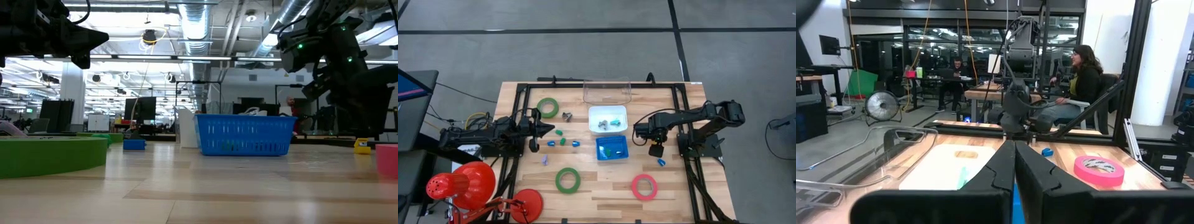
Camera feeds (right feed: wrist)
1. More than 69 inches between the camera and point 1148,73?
Yes.
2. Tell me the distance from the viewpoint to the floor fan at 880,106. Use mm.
3487 millimeters.
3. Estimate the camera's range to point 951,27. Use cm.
442.2 centimeters.
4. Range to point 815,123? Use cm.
297.8 centimeters.
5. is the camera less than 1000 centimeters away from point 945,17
Yes.
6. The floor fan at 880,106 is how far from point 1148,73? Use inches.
183.9 inches.
